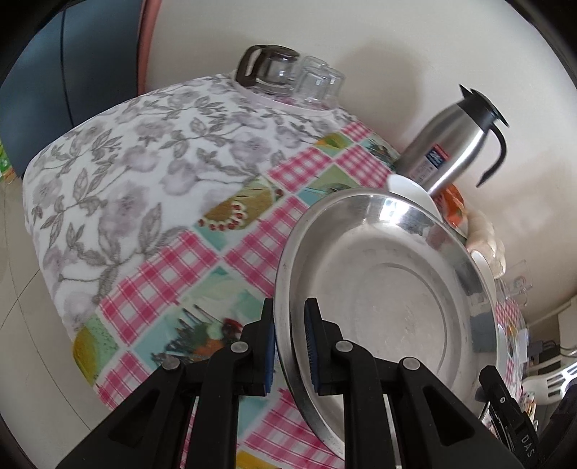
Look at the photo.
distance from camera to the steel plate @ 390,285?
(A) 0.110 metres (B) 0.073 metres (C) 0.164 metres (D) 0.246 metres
C
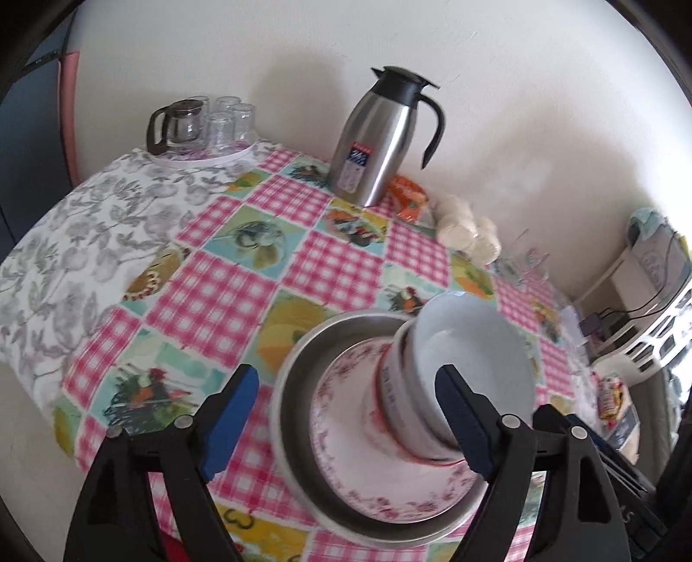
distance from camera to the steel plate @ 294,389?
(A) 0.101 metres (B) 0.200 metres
B
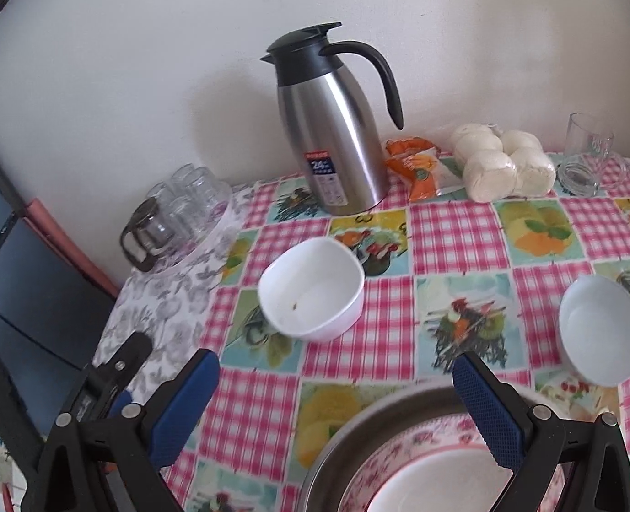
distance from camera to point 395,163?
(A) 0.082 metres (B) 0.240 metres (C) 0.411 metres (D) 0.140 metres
C
